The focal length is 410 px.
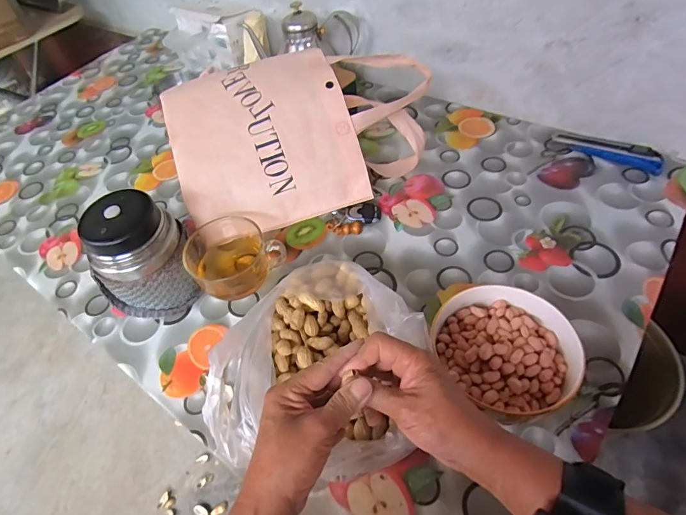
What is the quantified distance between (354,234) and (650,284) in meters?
0.360

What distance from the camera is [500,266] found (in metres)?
0.548

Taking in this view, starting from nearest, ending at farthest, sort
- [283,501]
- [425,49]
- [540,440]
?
[283,501] < [540,440] < [425,49]

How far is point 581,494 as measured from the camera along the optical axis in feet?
0.935

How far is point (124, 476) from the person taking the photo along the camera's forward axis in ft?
2.597

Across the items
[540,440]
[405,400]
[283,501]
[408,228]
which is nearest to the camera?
[283,501]

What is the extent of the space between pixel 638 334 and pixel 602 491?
261 millimetres

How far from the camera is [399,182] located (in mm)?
651

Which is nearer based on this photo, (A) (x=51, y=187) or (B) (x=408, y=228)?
(B) (x=408, y=228)

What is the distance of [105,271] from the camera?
1.549ft

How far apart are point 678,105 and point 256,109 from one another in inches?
22.21

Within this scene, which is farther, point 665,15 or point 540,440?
point 665,15

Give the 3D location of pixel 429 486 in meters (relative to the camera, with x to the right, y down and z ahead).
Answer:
(0.081, 0.219, 0.402)

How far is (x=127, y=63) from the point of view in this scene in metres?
0.977

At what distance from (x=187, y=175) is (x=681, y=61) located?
2.117 ft

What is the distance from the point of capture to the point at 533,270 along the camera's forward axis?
21.38 inches

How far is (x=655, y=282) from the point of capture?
0.518 m

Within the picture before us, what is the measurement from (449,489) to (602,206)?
0.428 meters

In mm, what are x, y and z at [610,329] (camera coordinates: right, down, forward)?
(296, 80, 484)

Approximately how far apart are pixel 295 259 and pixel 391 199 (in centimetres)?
17.5

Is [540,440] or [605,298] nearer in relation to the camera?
[540,440]

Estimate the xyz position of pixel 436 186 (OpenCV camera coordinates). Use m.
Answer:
(0.140, -0.108, 0.642)

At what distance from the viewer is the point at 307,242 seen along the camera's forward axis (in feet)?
1.985
